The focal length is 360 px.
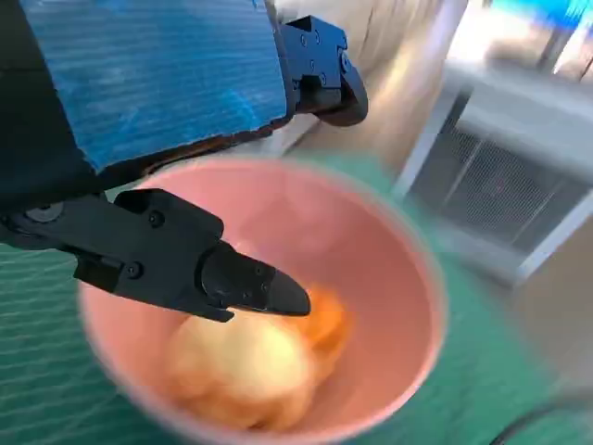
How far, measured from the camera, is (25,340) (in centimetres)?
23.5

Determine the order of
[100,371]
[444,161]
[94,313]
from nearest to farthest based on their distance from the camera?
[94,313] < [100,371] < [444,161]

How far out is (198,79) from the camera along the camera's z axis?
0.06m

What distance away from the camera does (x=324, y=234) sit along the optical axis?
0.29m

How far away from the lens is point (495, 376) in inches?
11.98

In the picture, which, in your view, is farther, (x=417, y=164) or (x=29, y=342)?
(x=417, y=164)

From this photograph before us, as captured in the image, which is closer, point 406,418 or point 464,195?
point 406,418

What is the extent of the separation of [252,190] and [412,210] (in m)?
0.28

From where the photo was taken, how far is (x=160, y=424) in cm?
21.8

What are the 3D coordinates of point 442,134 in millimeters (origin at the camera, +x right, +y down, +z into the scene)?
(427, -261, 1050)

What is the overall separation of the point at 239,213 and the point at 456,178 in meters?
1.00

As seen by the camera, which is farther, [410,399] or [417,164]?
[417,164]

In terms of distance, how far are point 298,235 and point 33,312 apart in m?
0.20

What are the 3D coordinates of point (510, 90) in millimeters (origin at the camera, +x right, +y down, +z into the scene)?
(508, -317, 848)

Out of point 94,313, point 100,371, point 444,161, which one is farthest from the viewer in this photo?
point 444,161

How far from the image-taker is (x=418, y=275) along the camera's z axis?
0.23 metres

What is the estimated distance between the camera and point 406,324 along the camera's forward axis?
222mm

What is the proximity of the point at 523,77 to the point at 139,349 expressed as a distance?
42.94 inches

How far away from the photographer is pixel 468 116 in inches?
36.15

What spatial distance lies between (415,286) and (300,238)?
97mm

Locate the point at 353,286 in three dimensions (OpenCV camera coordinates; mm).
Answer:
(43, 46, 270)

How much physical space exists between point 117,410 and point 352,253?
18.6 cm

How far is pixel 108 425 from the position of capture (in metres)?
0.21
